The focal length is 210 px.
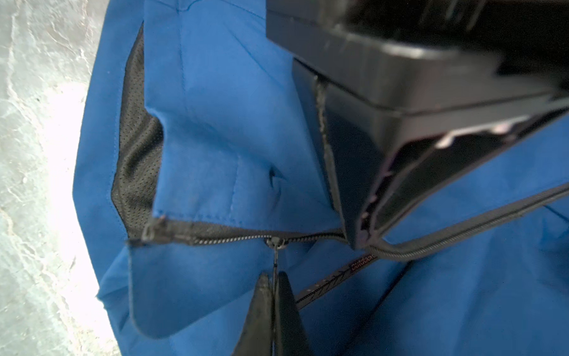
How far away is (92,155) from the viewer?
0.130 metres

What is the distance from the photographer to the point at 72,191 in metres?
0.129

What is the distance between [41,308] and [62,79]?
0.137 metres

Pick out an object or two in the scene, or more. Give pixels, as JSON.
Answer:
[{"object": "zipper slider", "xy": [276, 242]}]

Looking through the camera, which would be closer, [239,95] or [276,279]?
[276,279]

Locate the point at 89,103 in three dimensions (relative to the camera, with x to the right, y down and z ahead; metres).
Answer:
(-0.128, -0.045, 0.131)

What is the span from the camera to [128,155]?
125 millimetres

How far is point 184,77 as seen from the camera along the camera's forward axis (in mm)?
133

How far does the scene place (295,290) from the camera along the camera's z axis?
0.158 metres

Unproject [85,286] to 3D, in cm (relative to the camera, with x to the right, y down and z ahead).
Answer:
(-13.0, 6.6, 13.5)

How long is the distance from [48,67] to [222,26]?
116 mm

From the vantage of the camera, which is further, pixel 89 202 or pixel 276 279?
pixel 89 202

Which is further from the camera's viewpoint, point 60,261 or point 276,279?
point 60,261

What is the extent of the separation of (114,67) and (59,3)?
2.08 inches

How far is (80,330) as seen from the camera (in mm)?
134

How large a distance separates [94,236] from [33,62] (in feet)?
0.366

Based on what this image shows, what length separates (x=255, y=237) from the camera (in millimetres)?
102

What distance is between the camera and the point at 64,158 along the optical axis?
0.429 feet
